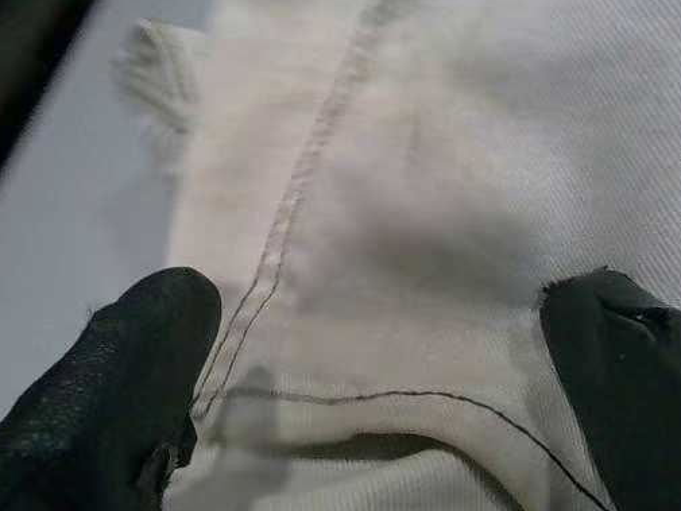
Is the point at (389, 219) nearer to the camera than the point at (438, 499), or the other way round? Answer in a sentence.
Answer:
The point at (438, 499) is nearer.
What's the distance between the point at (453, 65) and the cream cloth at (469, 202)? Answer in a sentence.
Answer:
That's roughly 3 centimeters.
Give me the range from the camera to the cream cloth at (469, 202). Tell me briefly.
Answer:
11 centimeters from the camera.
Camera-wise, the point at (600, 23) or the point at (128, 460), which is closer? Answer in a sentence.
Answer:
That would be the point at (128, 460).
Let me know the depth of the point at (560, 3). Tell me briefly.
Answer:
Maybe 11 centimeters.
